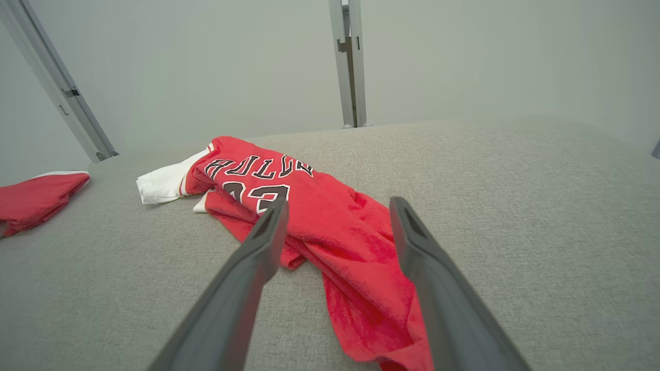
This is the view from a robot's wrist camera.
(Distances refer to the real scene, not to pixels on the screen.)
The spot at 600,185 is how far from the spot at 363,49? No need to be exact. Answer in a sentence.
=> The Euclidean distance from the spot at 363,49 to the spot at 600,185 measures 66 cm.
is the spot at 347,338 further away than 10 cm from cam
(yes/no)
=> Yes
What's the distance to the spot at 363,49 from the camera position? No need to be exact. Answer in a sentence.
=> Seen from the camera, the spot at 363,49 lies at a depth of 75 cm.
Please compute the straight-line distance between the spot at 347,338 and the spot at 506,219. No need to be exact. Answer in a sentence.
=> As the crow flies, the spot at 347,338 to the spot at 506,219 is 19 cm.
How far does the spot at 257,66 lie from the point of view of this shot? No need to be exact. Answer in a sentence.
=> Along the camera's viewing axis, the spot at 257,66 is 81 cm out.
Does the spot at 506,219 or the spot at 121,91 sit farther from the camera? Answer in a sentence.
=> Measured from the camera, the farther of the spot at 506,219 and the spot at 121,91 is the spot at 121,91.
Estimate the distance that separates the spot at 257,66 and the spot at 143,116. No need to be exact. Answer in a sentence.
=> The segment joining the spot at 257,66 and the spot at 143,116 has a length of 51 cm.
